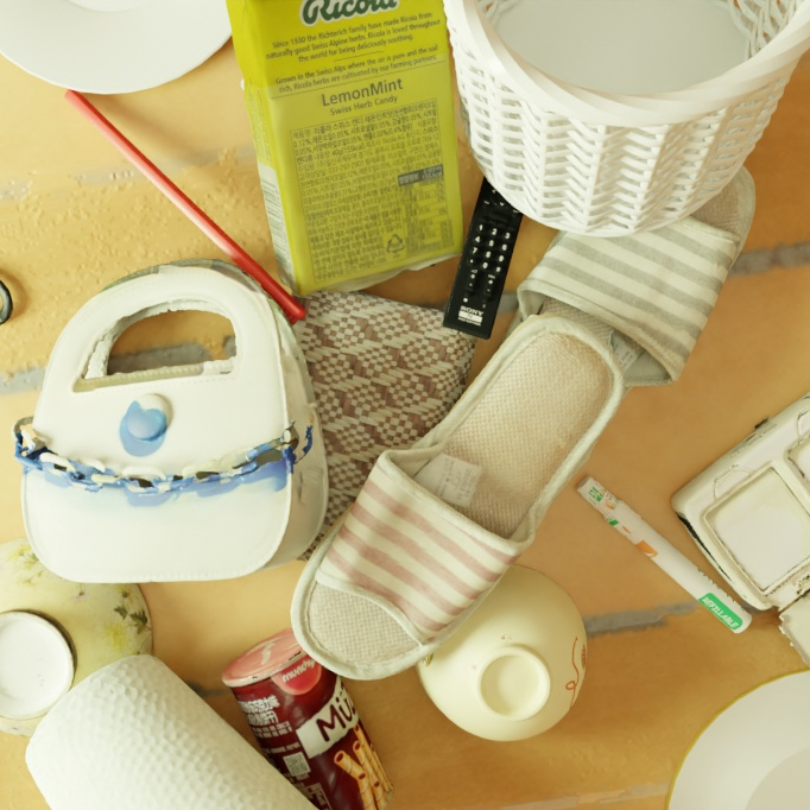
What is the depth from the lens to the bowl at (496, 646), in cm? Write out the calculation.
Edge pixels: (571, 598), (450, 721)
Actual span across the view ≈ 11.2 cm
Apparent span = sqrt((571 - 450)^2 + (721 - 598)^2) = 173 px
Focal length ≈ 1090 px
Depth = focal length * actual span / apparent span = 1090 * 11.2 / 173 = 70.6 cm
